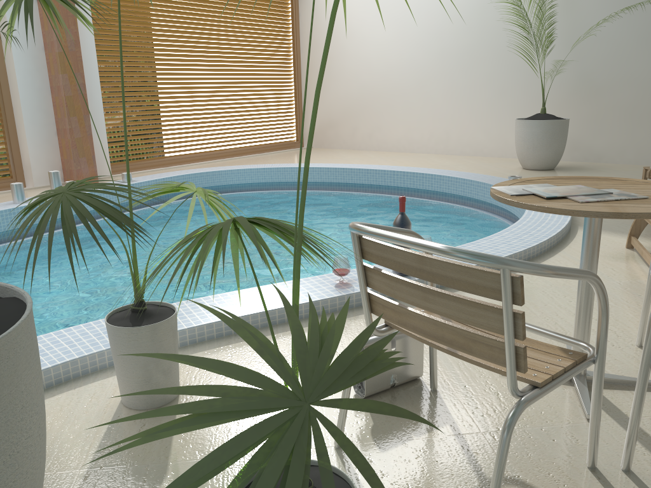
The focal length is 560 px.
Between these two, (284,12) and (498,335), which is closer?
(498,335)

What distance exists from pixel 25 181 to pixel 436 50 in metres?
6.24

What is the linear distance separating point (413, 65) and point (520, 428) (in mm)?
8231

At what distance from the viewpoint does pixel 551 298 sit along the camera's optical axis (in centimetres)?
293

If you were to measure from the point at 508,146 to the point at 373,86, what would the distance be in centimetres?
262

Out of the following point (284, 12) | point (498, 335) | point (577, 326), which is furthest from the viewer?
point (284, 12)

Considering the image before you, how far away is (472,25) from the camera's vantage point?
849 centimetres

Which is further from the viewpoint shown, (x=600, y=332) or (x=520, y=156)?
(x=520, y=156)

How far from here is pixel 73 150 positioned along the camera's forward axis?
6.91 metres

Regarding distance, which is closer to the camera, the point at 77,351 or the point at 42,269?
the point at 77,351

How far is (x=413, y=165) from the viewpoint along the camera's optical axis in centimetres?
808

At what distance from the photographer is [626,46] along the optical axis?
7316 mm

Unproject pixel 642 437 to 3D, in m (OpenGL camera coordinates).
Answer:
(1.00, -0.61, -1.77)

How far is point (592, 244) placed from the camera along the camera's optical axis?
1960 millimetres

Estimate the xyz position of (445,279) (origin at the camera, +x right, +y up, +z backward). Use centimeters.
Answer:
(30, -9, -140)

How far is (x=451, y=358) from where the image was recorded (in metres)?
2.32

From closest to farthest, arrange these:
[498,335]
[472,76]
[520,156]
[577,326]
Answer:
[498,335], [577,326], [520,156], [472,76]

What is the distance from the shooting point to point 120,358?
1.95 m

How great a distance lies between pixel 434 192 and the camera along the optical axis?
690 cm

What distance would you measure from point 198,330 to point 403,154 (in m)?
7.47

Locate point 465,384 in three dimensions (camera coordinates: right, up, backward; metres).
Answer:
(0.52, -0.53, -2.11)

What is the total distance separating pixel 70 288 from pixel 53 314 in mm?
504

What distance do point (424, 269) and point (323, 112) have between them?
374 inches
